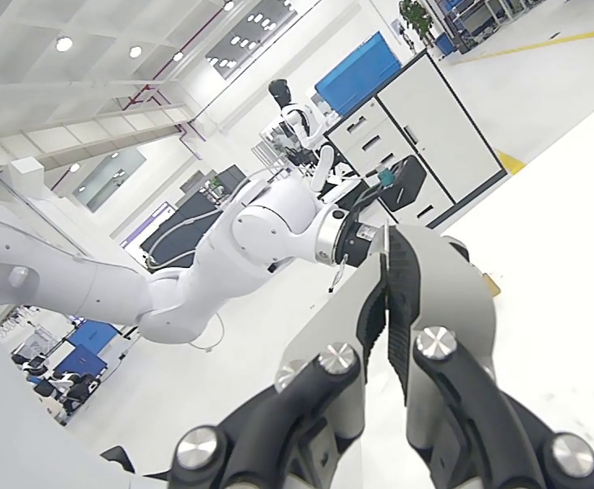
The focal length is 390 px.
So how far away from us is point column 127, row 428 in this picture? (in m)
around 3.91 metres
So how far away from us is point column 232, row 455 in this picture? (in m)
around 0.07 metres
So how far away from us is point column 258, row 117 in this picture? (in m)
around 6.30 metres
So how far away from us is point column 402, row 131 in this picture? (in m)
around 1.99 metres
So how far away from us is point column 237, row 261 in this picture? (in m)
around 0.53 metres
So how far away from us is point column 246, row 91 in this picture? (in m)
around 6.23 metres
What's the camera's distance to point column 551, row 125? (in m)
around 2.30 metres
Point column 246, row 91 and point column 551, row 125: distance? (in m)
around 4.88 metres
